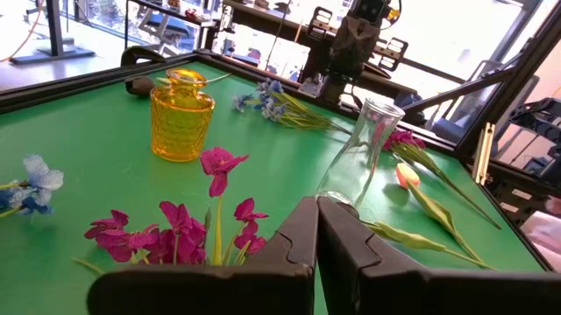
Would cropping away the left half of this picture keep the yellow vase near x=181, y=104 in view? No.
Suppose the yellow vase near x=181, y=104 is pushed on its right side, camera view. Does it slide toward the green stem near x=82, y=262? Yes.
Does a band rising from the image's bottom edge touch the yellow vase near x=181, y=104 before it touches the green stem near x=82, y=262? No.
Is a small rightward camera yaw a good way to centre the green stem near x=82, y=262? No.
